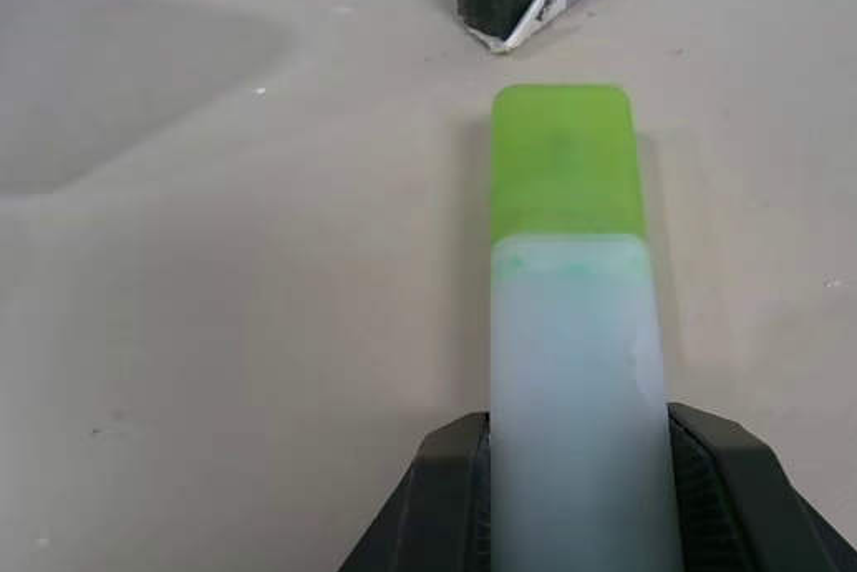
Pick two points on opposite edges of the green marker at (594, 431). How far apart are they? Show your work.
Physical size ≈ 2.3 cm
Edges: (491, 431), (667, 431)
Size in the image = 667 − 491 = 176 px
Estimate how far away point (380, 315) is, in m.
0.115
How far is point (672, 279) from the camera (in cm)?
12.0
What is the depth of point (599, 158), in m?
0.103
